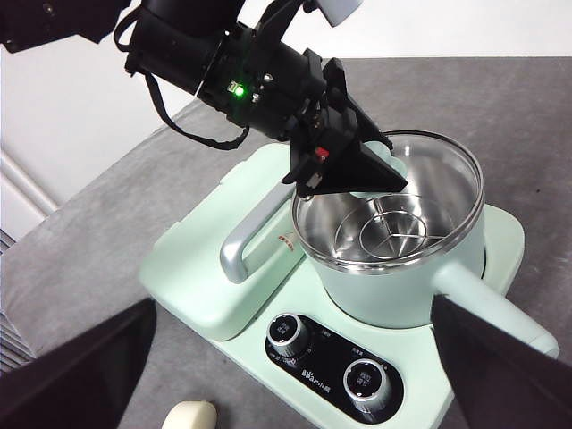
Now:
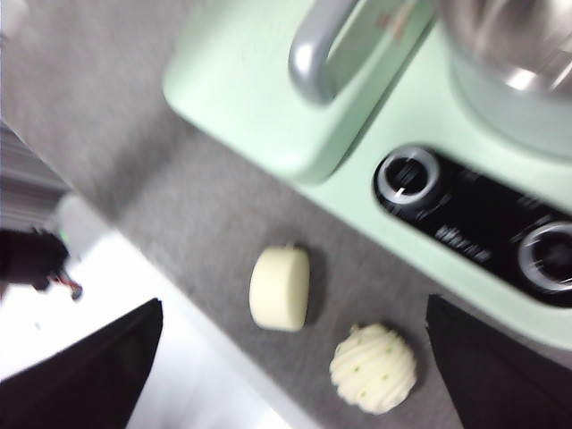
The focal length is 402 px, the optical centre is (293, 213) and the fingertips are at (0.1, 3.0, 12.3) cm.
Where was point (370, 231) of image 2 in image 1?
[259, 375]
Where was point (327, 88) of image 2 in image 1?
[243, 271]
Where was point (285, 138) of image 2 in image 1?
[211, 302]
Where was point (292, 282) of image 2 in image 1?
[199, 425]
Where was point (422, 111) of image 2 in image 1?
[302, 294]
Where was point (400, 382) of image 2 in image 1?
out of view
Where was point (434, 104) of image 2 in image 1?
[310, 291]
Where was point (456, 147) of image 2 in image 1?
[320, 316]
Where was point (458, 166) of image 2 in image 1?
[320, 327]
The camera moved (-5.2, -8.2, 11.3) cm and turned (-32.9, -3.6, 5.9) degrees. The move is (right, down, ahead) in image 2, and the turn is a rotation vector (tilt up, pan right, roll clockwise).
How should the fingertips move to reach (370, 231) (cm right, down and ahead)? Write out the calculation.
Match in image 1: (259, 375)
Lens distortion: small
Corrected for the turn = (259, 375) rotated by (32.9, 3.6, -5.9) degrees = (290, 137)
Parallax in y = 137 − 231 = -94 px
Pixels from centre = 137 − 213 = -76 px
Depth = (focal length × move down − pixels from centre × move ahead) / parallax = (402 × (-8.2) − (-76) × 11.3) / (-94) = (-3296.4 − (-858.8)) / (-94) = -2437.6 / (-94) = 25.9 cm
Right of the camera = (x − centre x) × depth / focal length = (370 − 293) × 25.9 / 402 = 5.0 cm
Down from the camera = (y − centre y) × depth / focal length = (231 − 213) × 25.9 / 402 = 1.2 cm
Offset = (right, down, depth) − fingertips = (5.0, 1.2, 25.9) − (0.1, 3.0, 12.3) = (4.9, -1.8, 13.6) cm
If I closed now, would that point be between the fingertips? no
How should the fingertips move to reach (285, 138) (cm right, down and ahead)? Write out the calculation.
Match in image 1: (211, 302)
Lens distortion: small
Corrected for the turn = (211, 302) rotated by (32.9, 3.6, -5.9) degrees = (233, 71)
Parallax in y = 71 − 138 = -67 px
Pixels from centre = 71 − 213 = -142 px
Depth = (focal length × move down − pixels from centre × move ahead) / parallax = (402 × (-8.2) − (-142) × 11.3) / (-67) = (-3296.4 − (-1604.6)) / (-67) = -1691.8 / (-67) = 25.3 cm
Right of the camera = (x − centre x) × depth / focal length = (285 − 293) × 25.3 / 402 = -0.5 cm
Down from the camera = (y − centre y) × depth / focal length = (138 − 213) × 25.3 / 402 = -4.7 cm
Offset = (right, down, depth) − fingertips = (-0.5, -4.7, 25.3) − (0.1, 3.0, 12.3) = (-0.6, -7.7, 13.0) cm
If I closed now, would that point be between the fingertips? no
